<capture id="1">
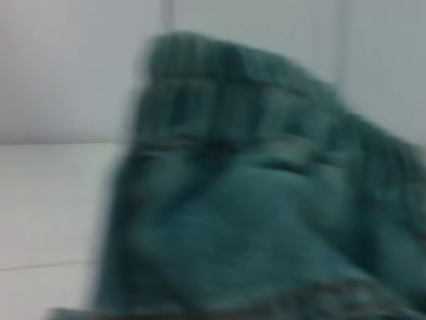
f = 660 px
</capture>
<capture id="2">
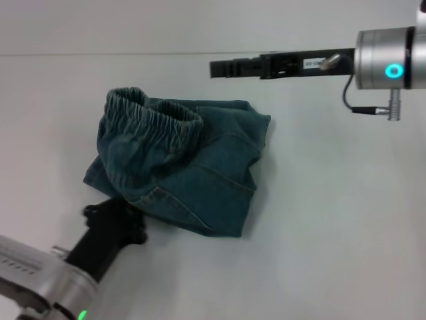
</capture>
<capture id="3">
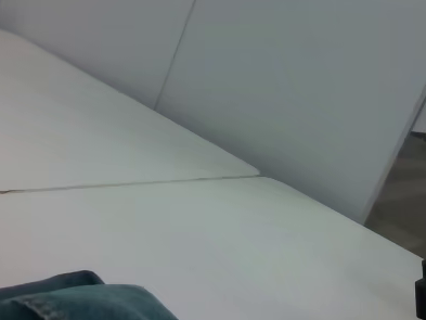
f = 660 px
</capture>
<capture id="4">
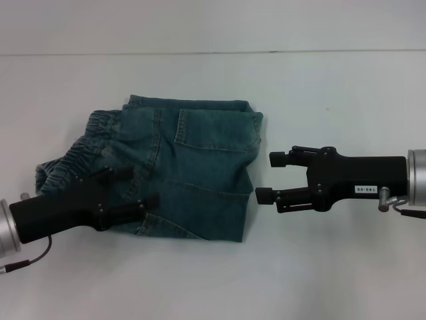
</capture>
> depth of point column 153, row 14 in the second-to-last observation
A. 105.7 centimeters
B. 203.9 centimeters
A
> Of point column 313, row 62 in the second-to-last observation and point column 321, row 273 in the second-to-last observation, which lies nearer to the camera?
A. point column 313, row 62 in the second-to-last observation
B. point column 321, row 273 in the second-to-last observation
B
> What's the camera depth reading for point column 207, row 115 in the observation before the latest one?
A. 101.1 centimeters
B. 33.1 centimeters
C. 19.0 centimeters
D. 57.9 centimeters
A
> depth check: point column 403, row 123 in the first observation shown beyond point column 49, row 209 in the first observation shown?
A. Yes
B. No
A
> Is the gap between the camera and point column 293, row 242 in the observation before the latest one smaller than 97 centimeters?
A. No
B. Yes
B
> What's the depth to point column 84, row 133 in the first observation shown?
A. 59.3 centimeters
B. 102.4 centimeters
B
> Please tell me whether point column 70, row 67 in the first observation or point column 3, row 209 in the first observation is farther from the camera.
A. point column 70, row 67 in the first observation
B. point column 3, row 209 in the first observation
A
